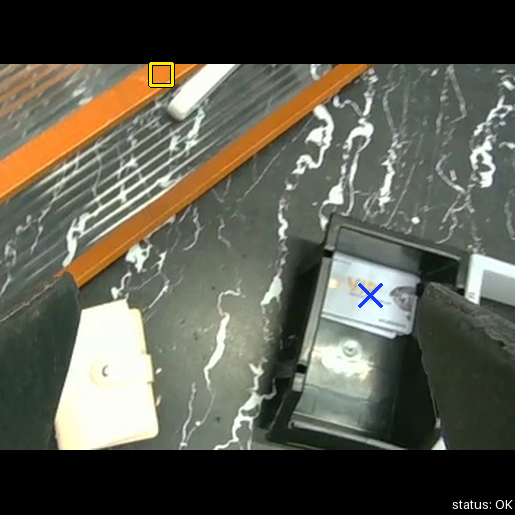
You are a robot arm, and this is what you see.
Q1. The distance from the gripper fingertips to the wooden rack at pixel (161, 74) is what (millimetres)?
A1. around 253 mm

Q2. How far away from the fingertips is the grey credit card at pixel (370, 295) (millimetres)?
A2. around 376 mm

